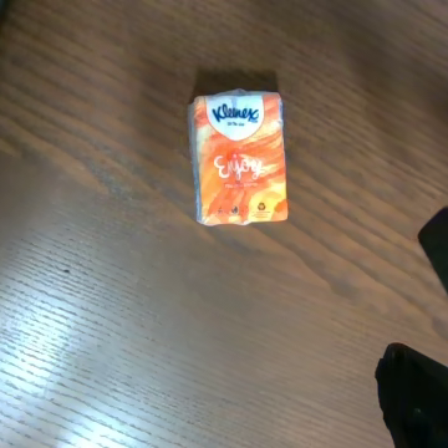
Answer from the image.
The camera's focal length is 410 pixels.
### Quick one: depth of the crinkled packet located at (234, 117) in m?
0.231 m

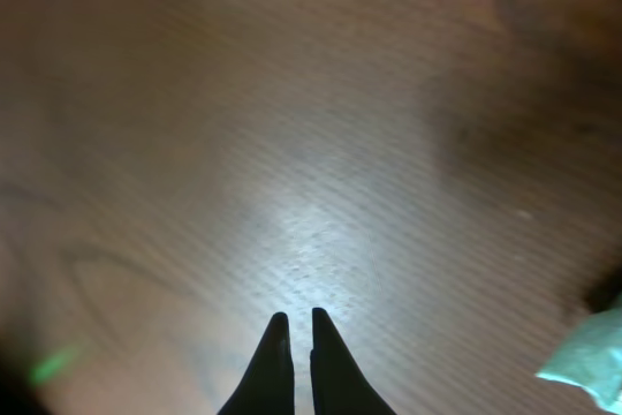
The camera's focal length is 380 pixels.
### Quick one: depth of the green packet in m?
0.115 m

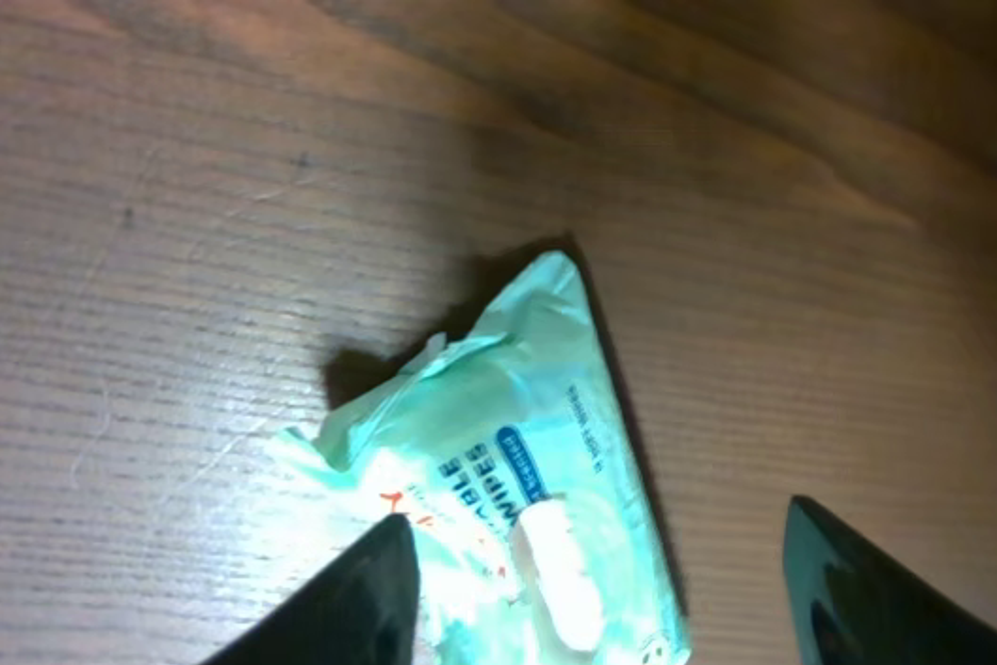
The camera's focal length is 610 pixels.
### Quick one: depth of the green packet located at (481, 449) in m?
0.126 m

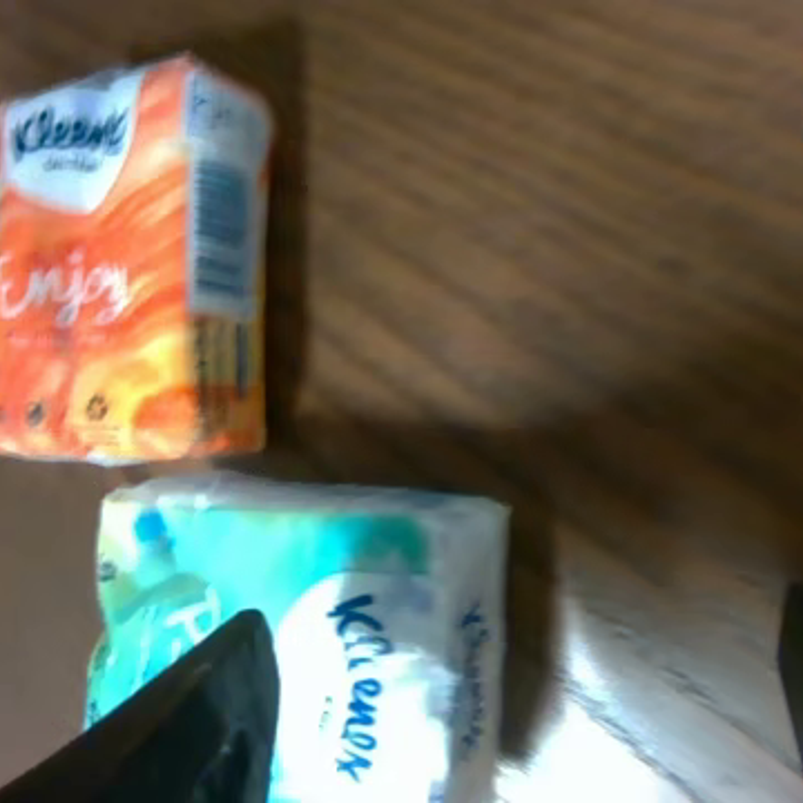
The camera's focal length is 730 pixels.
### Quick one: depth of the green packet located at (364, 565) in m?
0.107 m

